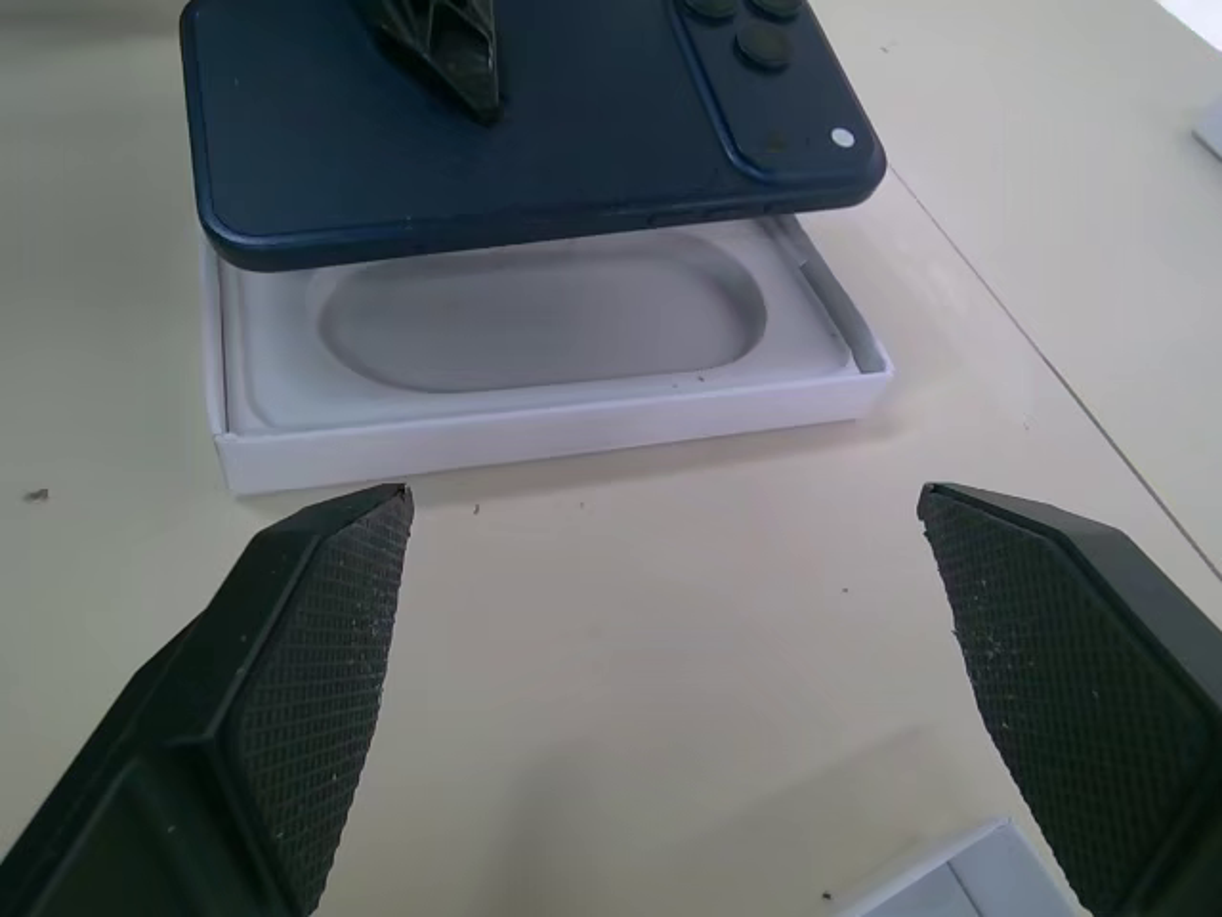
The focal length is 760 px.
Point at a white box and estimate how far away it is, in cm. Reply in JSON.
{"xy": [552, 411], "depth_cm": 19.1}
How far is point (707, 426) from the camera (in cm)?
21.4
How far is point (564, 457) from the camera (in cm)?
20.3
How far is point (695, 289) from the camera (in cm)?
24.7
